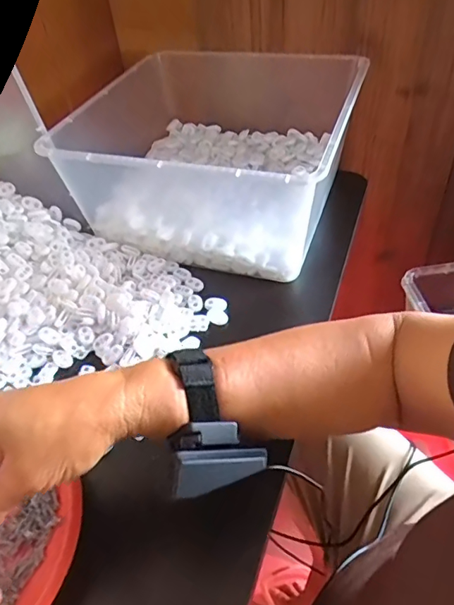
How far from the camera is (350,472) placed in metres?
0.560

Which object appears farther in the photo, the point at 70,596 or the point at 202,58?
the point at 202,58

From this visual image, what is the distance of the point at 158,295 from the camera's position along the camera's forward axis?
1.640 feet

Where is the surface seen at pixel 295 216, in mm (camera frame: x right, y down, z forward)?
(76, -96, 537)

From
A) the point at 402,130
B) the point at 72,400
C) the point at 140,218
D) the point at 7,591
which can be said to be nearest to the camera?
the point at 72,400

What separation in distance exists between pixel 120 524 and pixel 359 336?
0.234m

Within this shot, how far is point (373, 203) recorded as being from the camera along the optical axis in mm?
810

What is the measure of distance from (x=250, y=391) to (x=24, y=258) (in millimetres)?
331

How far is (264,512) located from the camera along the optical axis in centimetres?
37.1

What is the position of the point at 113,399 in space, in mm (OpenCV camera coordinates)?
(-67, 57, 283)

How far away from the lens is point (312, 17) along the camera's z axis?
0.610 m

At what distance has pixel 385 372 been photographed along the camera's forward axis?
33.0 cm

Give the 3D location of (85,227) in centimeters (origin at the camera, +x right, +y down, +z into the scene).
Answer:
(-16.7, -8.9, 56.5)

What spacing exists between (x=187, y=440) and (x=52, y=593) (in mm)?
141

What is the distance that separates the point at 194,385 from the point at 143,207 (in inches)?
12.69

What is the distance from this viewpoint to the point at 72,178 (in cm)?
50.8

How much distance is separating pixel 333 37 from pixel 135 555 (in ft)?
2.061

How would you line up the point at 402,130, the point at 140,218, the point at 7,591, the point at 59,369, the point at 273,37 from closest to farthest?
1. the point at 7,591
2. the point at 59,369
3. the point at 140,218
4. the point at 273,37
5. the point at 402,130

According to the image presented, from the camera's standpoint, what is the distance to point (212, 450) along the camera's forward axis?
29.4cm

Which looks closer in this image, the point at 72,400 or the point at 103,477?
the point at 72,400

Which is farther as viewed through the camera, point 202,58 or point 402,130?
point 402,130

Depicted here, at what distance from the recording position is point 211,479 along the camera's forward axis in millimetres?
292

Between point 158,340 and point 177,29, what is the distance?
1.773ft
